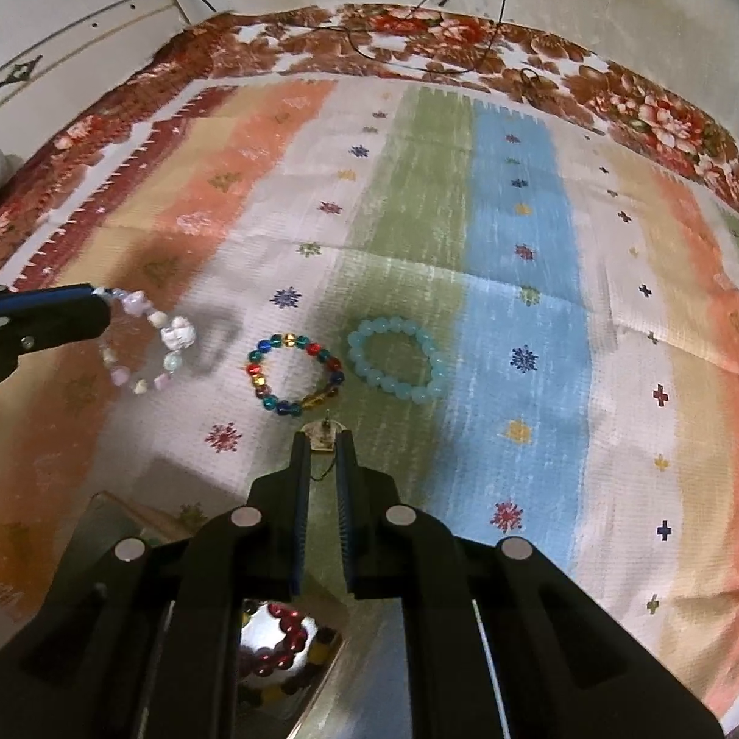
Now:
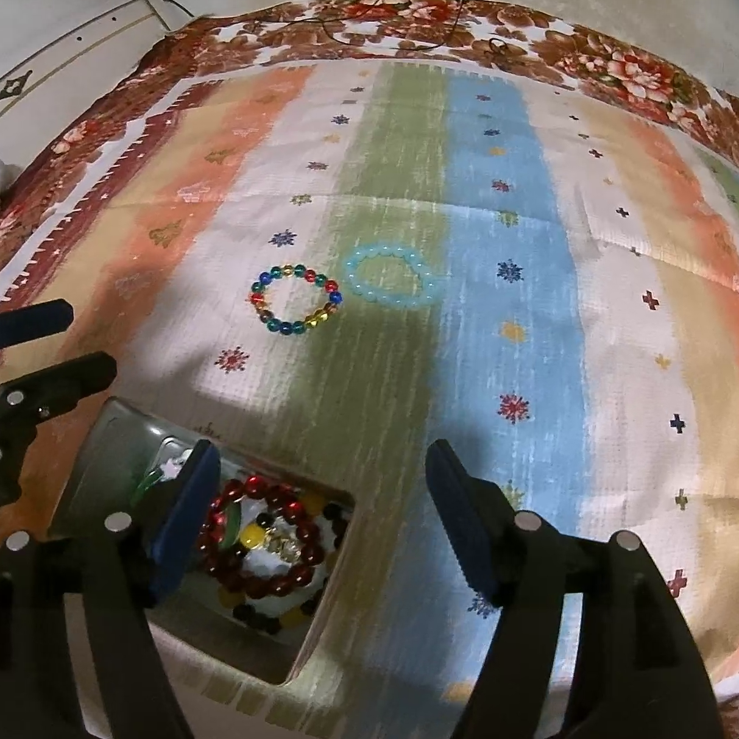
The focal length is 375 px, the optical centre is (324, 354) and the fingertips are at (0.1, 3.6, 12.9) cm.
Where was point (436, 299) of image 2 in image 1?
[443, 391]
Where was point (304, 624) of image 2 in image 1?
[285, 701]
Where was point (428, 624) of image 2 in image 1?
[394, 711]
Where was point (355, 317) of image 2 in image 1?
[356, 403]
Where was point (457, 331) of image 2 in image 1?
[461, 429]
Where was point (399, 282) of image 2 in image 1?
[406, 365]
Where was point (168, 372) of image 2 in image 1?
[154, 443]
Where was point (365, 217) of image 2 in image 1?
[377, 281]
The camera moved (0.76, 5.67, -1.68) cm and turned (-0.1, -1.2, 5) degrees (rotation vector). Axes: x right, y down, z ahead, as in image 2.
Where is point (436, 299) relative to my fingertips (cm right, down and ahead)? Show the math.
Same point in image 1: (443, 391)
Lens distortion: small
Corrected for the turn = (443, 391) rotated by (0.1, 1.2, -5) degrees = (454, 380)
Parallax in y = 380 - 299 = 81 px
Pixels from centre = 380 - 354 = 26 px
Depth = (focal length * move down - pixels from centre * move ahead) / parallax = (375 * 5.67 - 26 * (-1.68)) / 81 = (2126.25 - (-43.68)) / 81 = 2169.93 / 81 = 26.8 cm
Right of the camera: about 8.3 cm
Down from the camera: about -4.0 cm
Offset = (right, down, depth) - fingertips = (8.3, -4.0, 26.8) - (0.1, 3.6, 12.9) = (8.2, -7.6, 13.9) cm
If I closed now, would that point be between the fingertips? no
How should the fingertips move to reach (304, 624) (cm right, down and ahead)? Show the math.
Same point in image 1: (285, 701)
Lens distortion: too large to triangulate
Estimated depth: about 16.4 cm
Right of the camera: about -1.1 cm
Down from the camera: about 14.6 cm
Offset = (right, down, depth) - fingertips = (-1.1, 14.6, 16.4) - (0.1, 3.6, 12.9) = (-1.2, 11.0, 3.5) cm
If I closed now, would that point be between the fingertips? no
